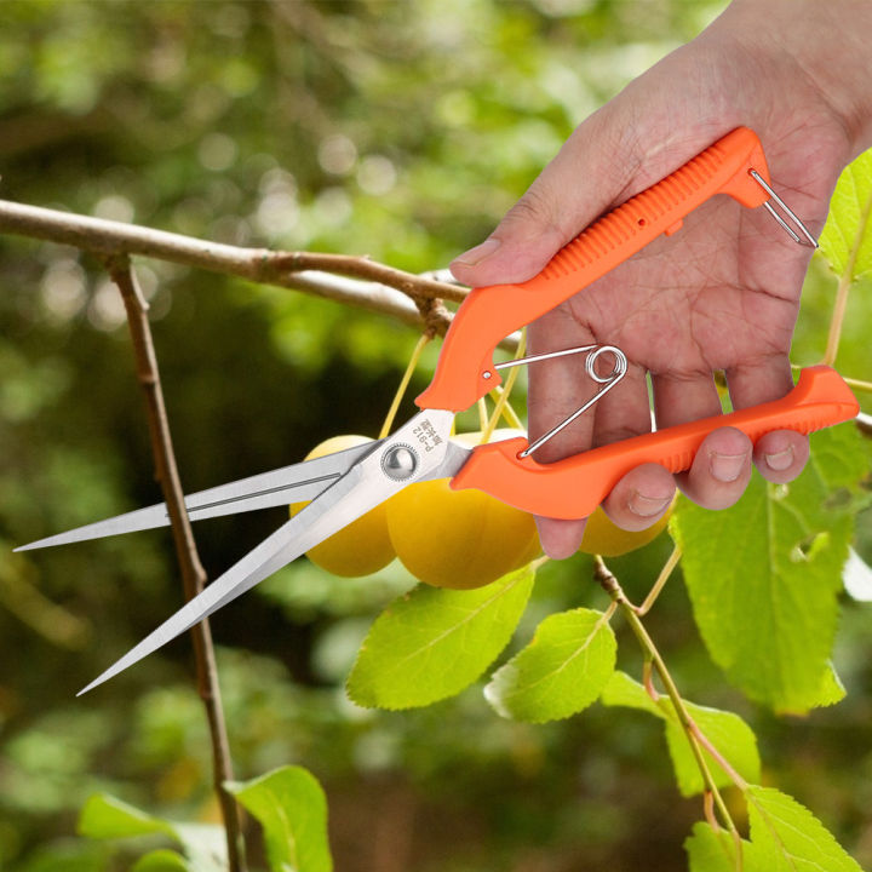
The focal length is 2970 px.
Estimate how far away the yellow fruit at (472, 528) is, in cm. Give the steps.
Edges: (389, 535), (537, 535)
Real size ≈ 3.7 cm
Apparent size = 537 - 389 = 148 px
Depth = focal length × real size / apparent size = 2970 × 3.7 / 148 = 74.2 cm
